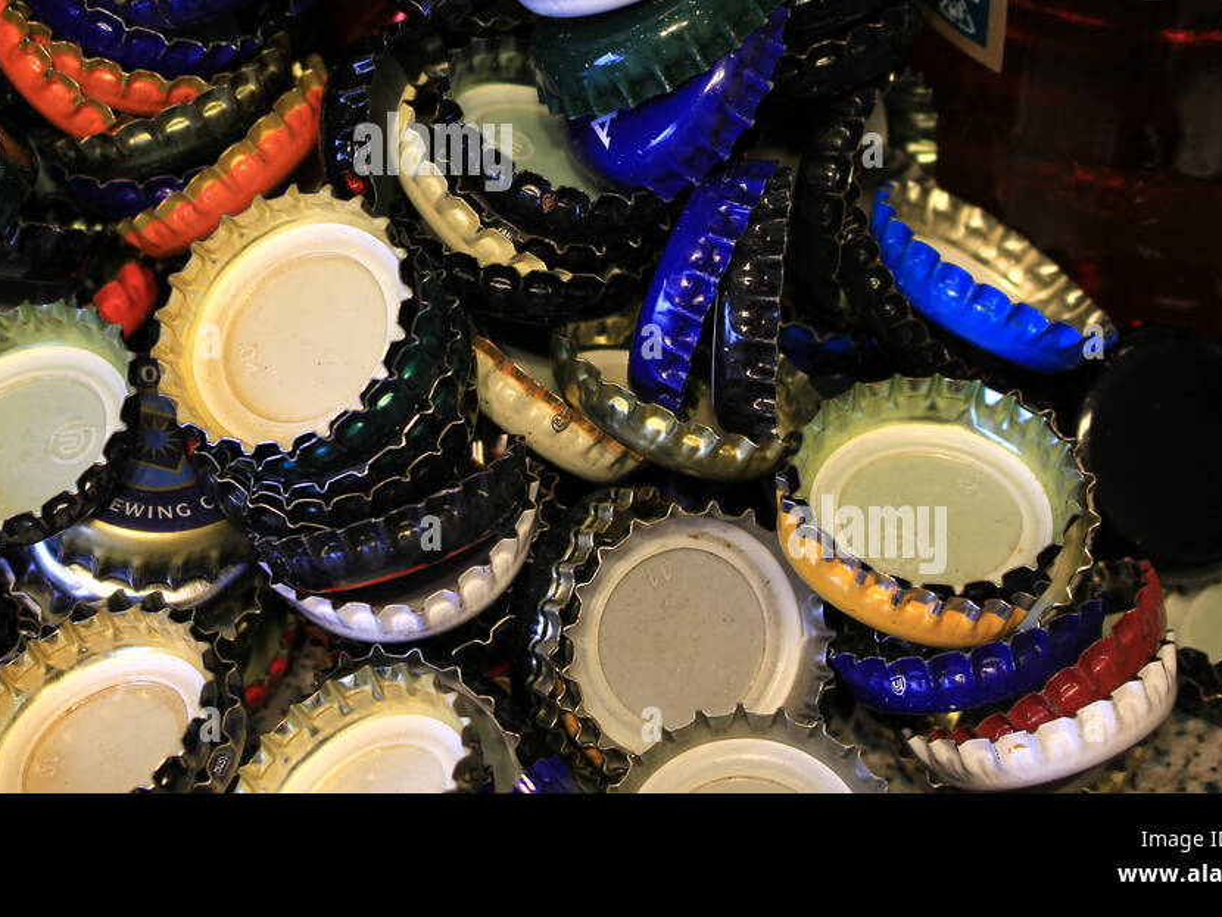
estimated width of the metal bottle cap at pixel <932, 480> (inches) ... 1.3
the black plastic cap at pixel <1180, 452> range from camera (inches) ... 12.9
